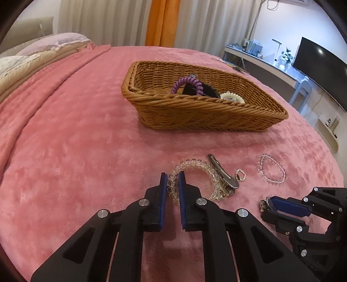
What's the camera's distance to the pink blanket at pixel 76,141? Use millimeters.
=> The camera is 142 mm from the pink blanket at pixel 76,141.
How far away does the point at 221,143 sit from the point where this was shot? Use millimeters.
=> Looks like 181 mm.
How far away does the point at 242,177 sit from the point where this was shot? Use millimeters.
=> 145 mm.
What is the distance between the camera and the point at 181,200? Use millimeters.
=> The point at 181,200 sits about 85 mm away.
